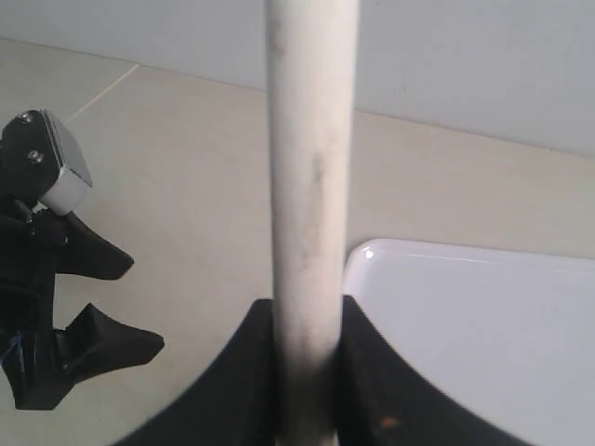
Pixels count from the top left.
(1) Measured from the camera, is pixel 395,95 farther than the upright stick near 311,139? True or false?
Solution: true
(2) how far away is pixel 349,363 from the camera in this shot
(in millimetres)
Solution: 86mm
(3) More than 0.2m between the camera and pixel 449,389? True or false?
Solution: true
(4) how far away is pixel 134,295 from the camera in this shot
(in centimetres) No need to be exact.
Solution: 51cm
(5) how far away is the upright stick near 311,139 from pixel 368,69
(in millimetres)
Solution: 513mm
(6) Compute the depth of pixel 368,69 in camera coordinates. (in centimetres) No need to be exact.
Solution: 55cm
